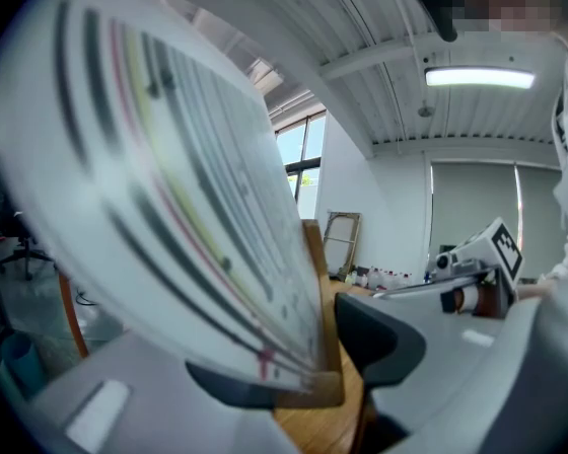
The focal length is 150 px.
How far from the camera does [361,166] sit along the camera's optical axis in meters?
2.838

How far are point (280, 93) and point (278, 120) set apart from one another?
94.5cm

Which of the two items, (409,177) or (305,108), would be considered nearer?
(409,177)

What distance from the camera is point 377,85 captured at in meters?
1.225

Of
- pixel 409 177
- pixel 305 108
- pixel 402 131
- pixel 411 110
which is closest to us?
pixel 411 110

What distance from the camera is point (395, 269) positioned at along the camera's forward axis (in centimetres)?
223.8

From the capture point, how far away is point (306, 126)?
4.395m

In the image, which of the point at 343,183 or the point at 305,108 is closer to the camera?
the point at 343,183

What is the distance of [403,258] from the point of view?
7.113 feet

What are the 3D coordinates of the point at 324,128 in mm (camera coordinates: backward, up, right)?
(-3936, 2953, 1140)

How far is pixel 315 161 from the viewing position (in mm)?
3910

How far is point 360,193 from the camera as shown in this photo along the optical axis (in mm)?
2823

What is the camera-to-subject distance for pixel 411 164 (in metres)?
2.138

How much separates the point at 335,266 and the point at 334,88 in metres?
2.918

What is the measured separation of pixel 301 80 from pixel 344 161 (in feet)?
7.287

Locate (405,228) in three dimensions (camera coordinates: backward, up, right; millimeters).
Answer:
(-2199, -48, 2105)

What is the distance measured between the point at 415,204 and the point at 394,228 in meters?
0.588
